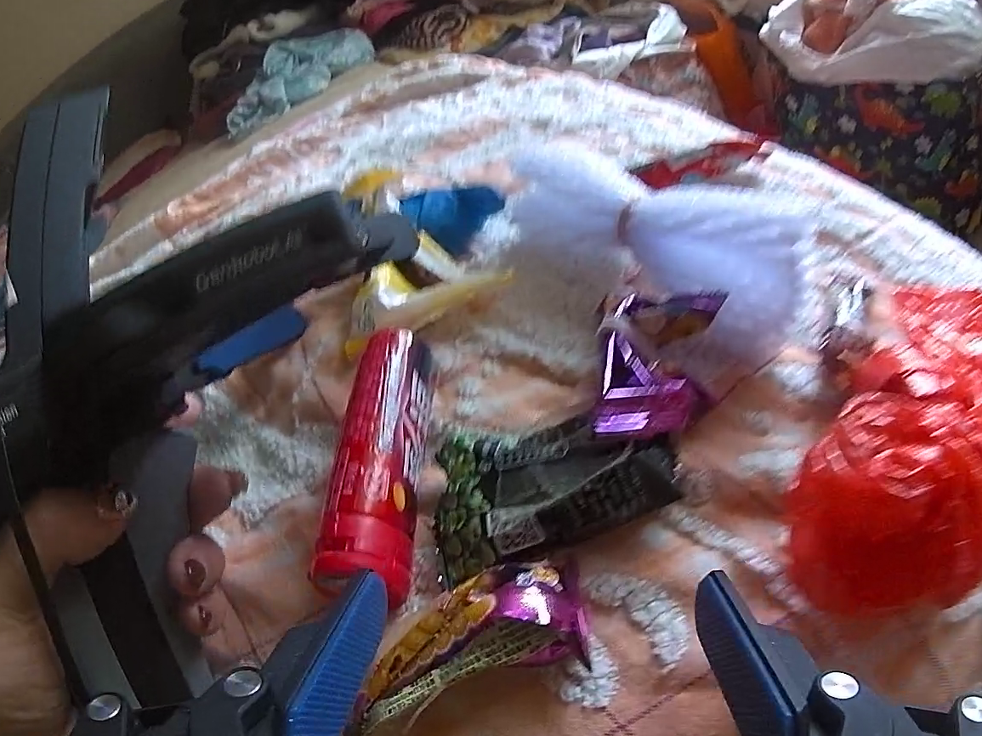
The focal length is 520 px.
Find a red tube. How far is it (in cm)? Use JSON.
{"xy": [367, 527], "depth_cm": 13.7}
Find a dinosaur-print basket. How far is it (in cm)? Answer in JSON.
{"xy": [920, 144], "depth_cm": 66.4}
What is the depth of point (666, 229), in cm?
18.8
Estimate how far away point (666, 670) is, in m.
0.128
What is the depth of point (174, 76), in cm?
117.4
